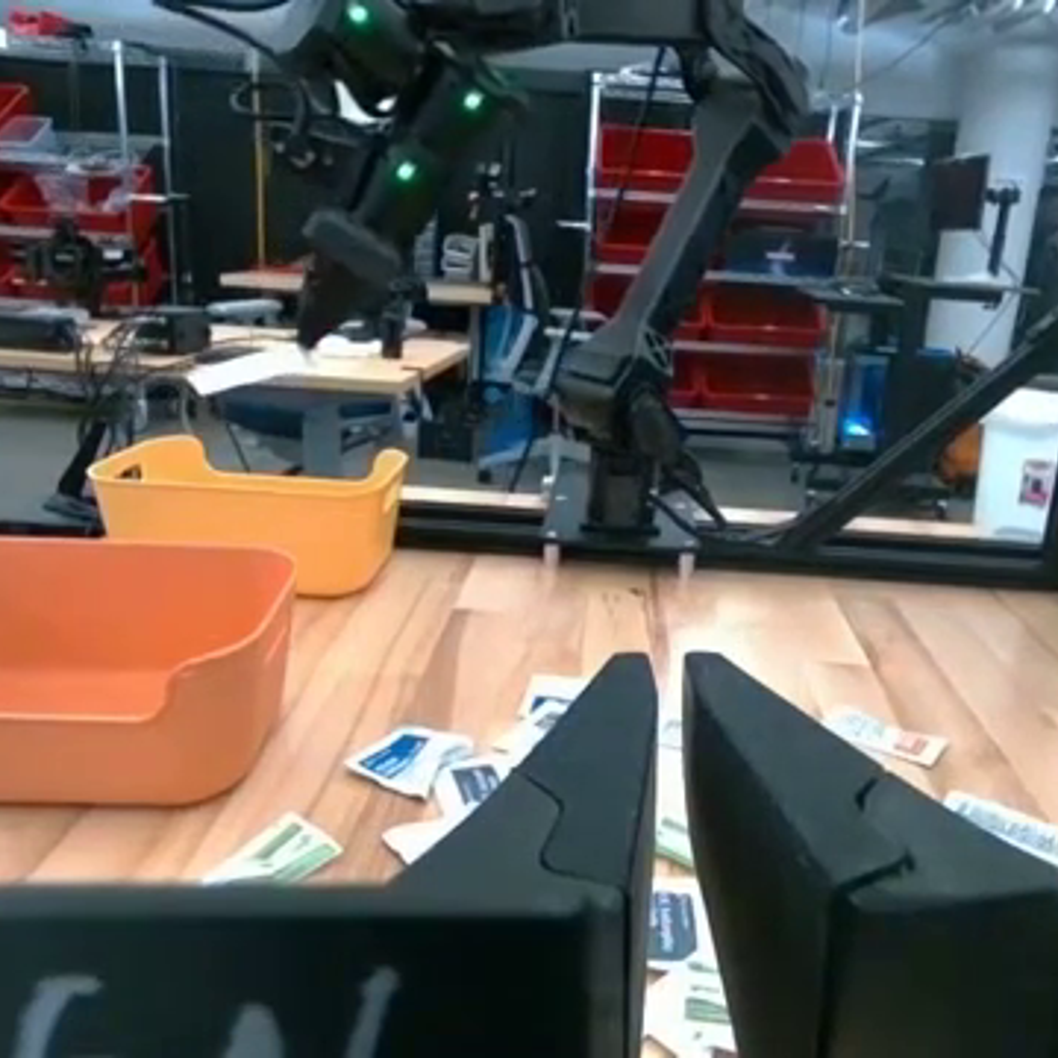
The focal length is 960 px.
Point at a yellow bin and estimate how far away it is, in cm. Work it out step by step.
Position in the image: (171, 501)
Edges: (101, 505), (392, 526)
Span in the image = sqrt((392 - 101)^2 + (526 - 505)^2) = 292 px
True span: about 19.0 cm
Depth = focal length * true span / span in the image = 960 * 19.0 / 292 = 62.5 cm
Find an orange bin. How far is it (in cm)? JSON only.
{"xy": [13, 671], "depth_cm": 50.9}
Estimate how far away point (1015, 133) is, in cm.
416.3
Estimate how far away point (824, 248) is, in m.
4.35
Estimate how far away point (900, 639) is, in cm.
65.4
